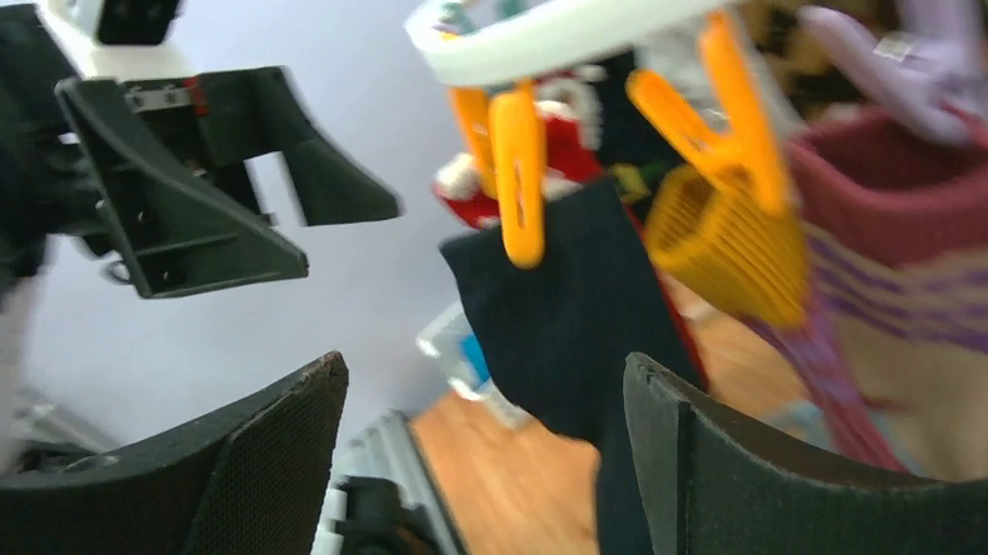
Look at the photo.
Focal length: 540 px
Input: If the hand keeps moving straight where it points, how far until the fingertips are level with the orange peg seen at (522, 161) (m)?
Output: 0.072 m
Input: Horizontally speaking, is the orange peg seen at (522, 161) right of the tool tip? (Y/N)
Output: Y
